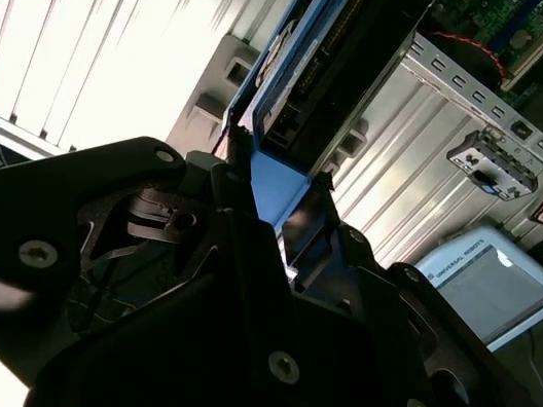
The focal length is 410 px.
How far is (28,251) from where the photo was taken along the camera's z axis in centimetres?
6.4

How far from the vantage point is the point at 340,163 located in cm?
52.3

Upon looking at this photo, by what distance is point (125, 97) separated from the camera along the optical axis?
1.583 ft

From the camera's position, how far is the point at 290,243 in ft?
0.458

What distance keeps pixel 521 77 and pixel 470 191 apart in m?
0.160

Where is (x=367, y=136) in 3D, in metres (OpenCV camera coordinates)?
(0.121, -0.085, 0.518)

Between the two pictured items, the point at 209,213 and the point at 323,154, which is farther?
the point at 323,154

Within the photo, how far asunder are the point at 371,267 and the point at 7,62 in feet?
1.687

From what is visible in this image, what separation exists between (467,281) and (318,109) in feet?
1.821

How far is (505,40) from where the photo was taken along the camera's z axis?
0.448m

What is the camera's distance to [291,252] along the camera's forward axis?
0.137m

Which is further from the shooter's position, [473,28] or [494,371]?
[473,28]

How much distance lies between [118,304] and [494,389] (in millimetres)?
1776

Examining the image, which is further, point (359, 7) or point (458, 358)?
point (359, 7)

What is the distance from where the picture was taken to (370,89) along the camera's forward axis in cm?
13.7

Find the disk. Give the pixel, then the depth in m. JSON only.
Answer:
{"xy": [354, 47], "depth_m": 0.132}

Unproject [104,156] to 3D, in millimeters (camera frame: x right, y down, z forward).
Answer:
(-39, -11, 93)

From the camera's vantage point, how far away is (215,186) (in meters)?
0.107
